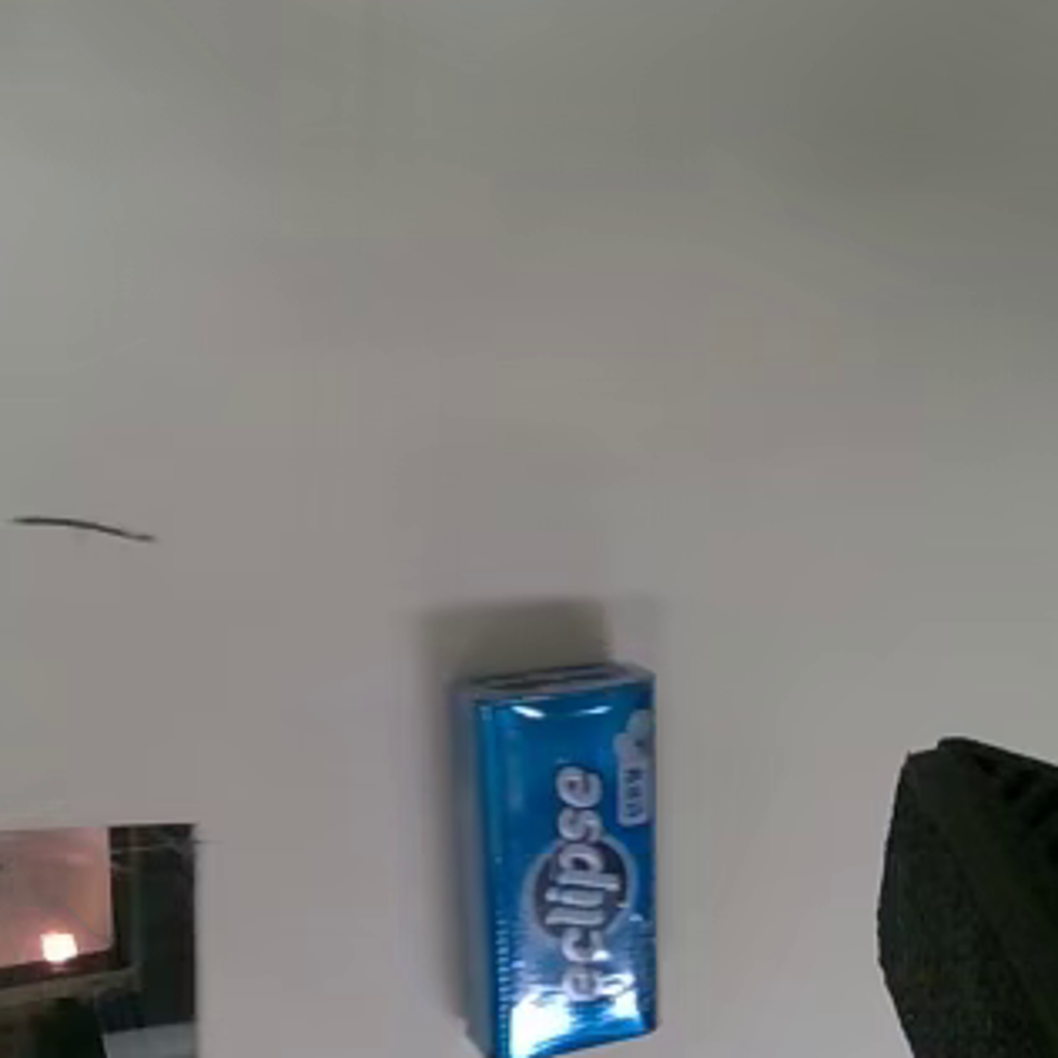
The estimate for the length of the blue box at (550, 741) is 77 mm.
